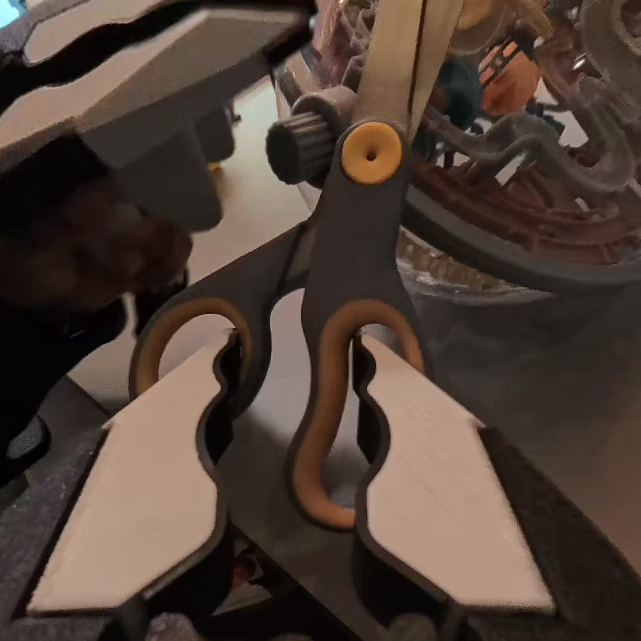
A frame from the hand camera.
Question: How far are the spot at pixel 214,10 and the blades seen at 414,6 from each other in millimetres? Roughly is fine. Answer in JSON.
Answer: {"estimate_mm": 50}

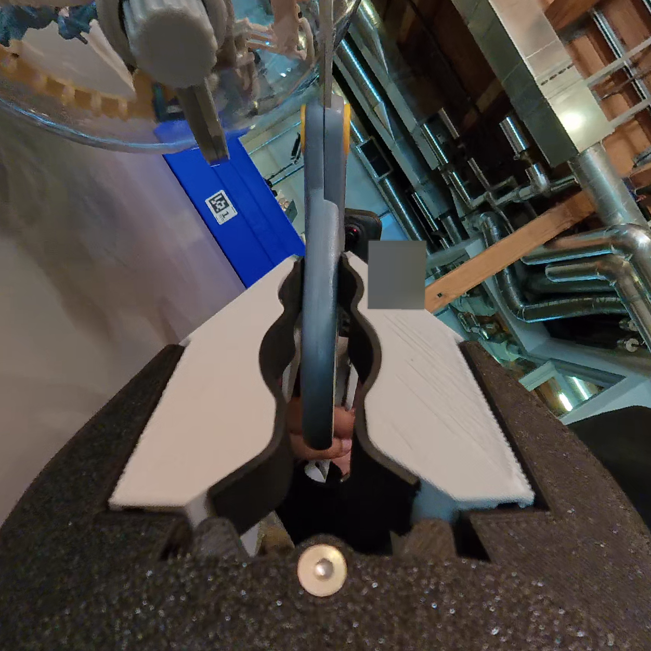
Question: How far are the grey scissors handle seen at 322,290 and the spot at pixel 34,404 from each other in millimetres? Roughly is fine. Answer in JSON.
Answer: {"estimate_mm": 83}

